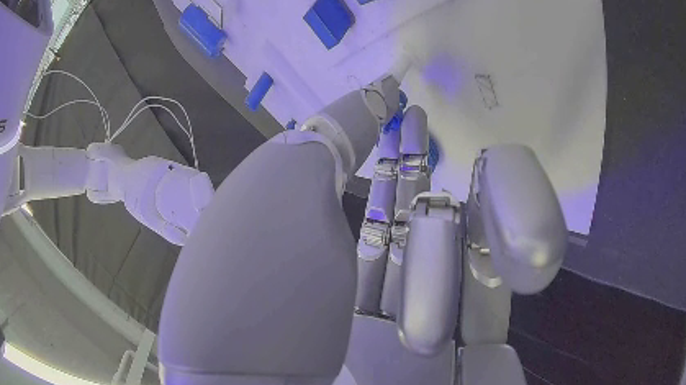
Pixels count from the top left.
Could you tell me the width of the blue block at x=329, y=15, in metres?
Answer: 0.020m
Camera distance of the blue block at x=329, y=15?
a. 0.992m b. 0.218m c. 0.465m d. 0.102m
Answer: d
